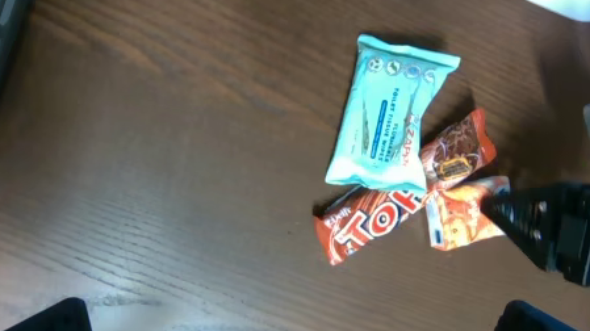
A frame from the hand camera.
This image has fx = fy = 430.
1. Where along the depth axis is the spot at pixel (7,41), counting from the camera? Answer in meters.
~0.315 m
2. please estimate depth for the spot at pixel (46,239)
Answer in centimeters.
~33.8 cm
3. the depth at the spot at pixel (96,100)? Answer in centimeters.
~34.1 cm
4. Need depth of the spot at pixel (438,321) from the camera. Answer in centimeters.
~40.6 cm
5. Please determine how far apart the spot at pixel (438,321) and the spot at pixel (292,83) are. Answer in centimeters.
~26.3 cm
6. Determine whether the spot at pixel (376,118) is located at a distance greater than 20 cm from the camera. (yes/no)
yes
